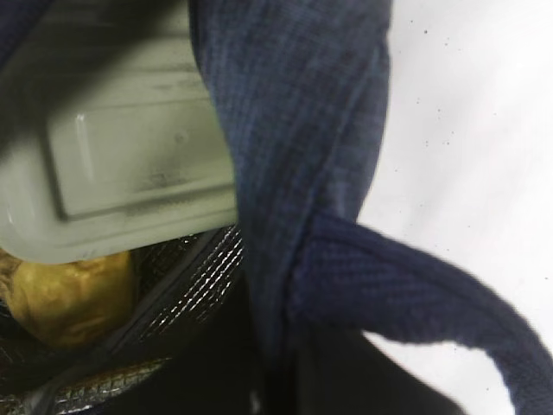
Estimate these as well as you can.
(1) Is the point at (479,55) more distant from the camera than 20 cm? Answer yes or no.
Solution: Yes
(2) Estimate, in the real 3D scene, the distance from the point at (479,55) to the point at (467,158).
Solution: Approx. 6.3 cm
(3) As seen in the photo, which lies farther from the camera: the point at (347,296) or the point at (507,233)?
Solution: The point at (507,233)
